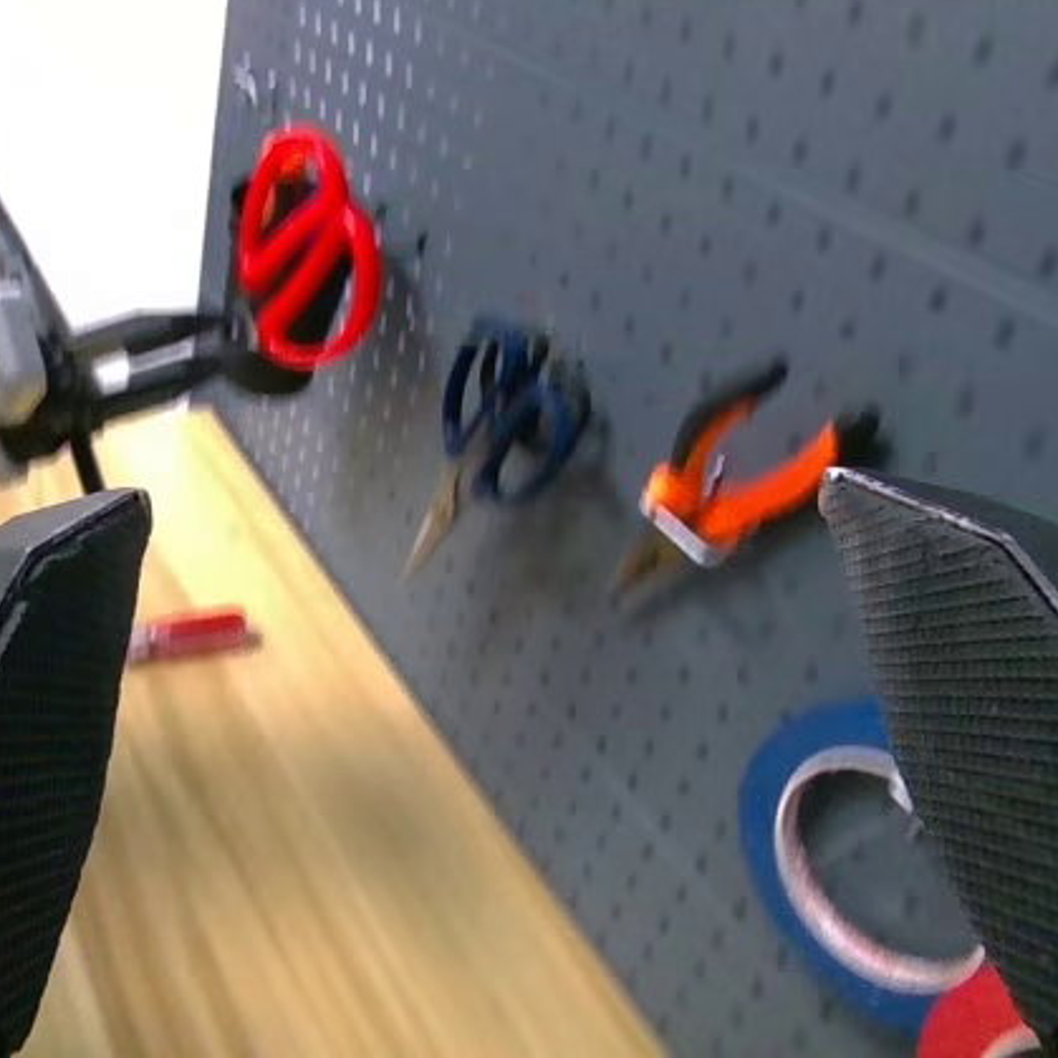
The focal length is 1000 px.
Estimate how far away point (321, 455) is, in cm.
75.5
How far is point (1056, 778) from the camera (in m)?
0.070
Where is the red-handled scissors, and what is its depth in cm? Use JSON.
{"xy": [289, 263], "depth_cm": 51.8}
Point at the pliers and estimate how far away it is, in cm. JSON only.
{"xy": [703, 516], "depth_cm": 37.4}
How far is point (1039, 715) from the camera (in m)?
0.072
